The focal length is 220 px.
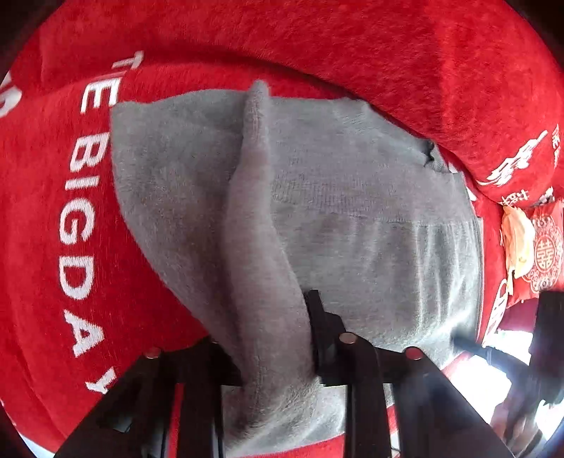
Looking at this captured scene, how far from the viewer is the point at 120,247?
0.322ft

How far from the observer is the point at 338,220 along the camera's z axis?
0.131 meters

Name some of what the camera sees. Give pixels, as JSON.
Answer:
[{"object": "red cloth", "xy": [388, 53]}, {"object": "ribbed band", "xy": [444, 268]}]

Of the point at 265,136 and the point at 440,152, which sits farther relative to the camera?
the point at 440,152

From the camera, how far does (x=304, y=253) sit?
11.9 centimetres

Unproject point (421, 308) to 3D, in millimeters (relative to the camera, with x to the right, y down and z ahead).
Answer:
(112, 56, 147)

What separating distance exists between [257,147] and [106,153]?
9.9 cm

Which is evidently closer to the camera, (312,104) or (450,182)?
(312,104)

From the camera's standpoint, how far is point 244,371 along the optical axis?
2.92 inches

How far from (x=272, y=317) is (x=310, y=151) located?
4.13 inches

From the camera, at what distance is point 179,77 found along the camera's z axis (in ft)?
0.371

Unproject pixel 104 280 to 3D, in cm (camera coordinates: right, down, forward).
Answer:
(-10.3, 2.4, 9.3)

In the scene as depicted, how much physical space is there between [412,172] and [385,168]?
0.135ft

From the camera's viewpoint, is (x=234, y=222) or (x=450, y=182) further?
(x=450, y=182)

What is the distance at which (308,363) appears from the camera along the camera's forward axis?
7.8 centimetres

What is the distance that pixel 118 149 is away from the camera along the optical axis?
85mm

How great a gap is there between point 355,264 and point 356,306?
0.087 ft

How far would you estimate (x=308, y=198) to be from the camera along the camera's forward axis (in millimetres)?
128
